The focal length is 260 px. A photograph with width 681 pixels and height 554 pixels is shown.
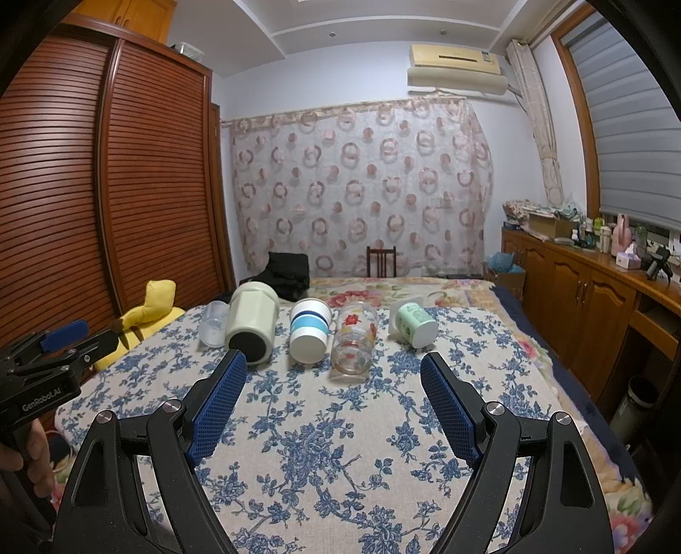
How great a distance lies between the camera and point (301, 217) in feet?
7.112

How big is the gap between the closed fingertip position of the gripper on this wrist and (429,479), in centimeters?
15.4

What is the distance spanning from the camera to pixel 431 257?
2.062m

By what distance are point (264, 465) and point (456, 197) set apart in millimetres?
2153

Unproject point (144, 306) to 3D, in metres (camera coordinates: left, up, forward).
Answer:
(0.569, -0.072, 0.642)

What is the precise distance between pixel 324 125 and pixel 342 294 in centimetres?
146.8

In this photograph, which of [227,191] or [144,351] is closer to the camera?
[144,351]

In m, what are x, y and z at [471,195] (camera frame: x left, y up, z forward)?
(-1.113, 0.698, 1.826)

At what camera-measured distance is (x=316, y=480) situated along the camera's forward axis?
0.176 meters

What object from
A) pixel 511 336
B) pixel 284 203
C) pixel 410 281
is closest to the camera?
pixel 511 336

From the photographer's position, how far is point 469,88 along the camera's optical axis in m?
1.503

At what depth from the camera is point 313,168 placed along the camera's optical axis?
2030 millimetres

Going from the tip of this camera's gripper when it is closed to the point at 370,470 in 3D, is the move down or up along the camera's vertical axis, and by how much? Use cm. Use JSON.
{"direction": "down", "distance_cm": 12.6}

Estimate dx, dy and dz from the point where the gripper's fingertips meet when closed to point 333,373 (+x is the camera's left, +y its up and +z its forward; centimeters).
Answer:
(0.1, -8.2, 19.8)

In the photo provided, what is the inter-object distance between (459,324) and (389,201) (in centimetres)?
176.6

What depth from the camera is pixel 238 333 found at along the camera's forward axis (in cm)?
32.8

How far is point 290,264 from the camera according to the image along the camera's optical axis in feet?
4.667

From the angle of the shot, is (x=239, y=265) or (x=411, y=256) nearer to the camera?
(x=411, y=256)

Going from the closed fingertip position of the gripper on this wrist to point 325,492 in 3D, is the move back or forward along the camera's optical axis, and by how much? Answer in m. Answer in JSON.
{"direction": "forward", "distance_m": 0.034}

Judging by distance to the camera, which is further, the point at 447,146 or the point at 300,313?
the point at 447,146

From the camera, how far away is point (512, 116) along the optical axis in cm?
153.1

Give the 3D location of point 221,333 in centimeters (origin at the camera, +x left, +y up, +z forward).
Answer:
(18.4, -8.3, 39.8)

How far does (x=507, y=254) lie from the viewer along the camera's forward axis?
1718mm

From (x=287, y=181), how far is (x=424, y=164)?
1145mm

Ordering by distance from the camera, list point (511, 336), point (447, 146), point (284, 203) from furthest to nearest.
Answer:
point (284, 203) → point (447, 146) → point (511, 336)

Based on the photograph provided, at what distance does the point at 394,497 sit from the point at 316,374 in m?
0.195

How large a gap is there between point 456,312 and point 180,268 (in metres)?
1.136
